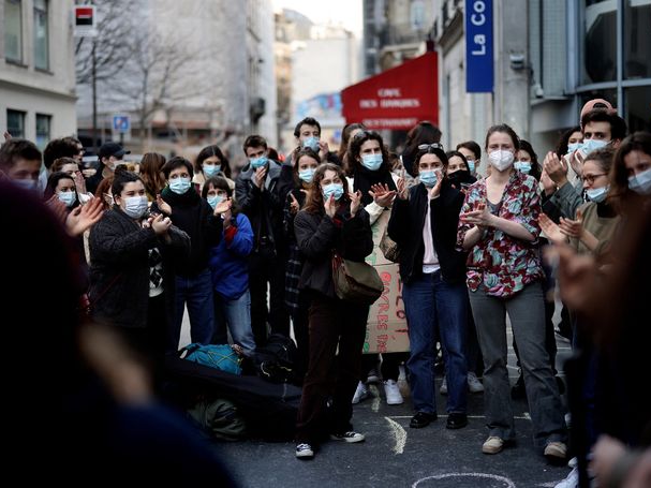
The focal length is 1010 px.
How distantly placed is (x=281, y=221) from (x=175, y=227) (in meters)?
1.92

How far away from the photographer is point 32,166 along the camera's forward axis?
648cm

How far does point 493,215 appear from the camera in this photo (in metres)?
6.48

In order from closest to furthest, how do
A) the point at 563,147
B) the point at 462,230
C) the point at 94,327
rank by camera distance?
1. the point at 94,327
2. the point at 462,230
3. the point at 563,147

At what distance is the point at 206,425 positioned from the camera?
278 inches

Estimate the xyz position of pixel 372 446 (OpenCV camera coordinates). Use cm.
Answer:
(32, 137, 685)

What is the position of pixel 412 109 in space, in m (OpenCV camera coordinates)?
(2.11, -3.26, 24.56)

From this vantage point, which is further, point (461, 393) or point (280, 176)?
point (280, 176)

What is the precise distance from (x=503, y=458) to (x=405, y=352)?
1832mm

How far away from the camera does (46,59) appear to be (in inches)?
1094

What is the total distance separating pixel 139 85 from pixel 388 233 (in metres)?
47.8

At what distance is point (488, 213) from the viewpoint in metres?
6.34

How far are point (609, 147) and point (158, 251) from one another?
3.27m

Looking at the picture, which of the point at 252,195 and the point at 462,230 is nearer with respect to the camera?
the point at 462,230

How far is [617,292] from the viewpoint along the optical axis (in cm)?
171

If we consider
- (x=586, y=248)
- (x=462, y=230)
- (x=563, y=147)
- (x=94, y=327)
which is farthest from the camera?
(x=563, y=147)

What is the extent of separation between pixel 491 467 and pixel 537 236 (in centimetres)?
149

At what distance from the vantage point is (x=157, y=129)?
204 ft

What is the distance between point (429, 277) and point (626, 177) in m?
3.01

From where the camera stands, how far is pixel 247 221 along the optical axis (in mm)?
8976

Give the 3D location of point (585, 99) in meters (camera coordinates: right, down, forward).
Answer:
(3.65, -2.04, 14.17)

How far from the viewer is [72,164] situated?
29.1 ft

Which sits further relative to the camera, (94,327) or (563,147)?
(563,147)
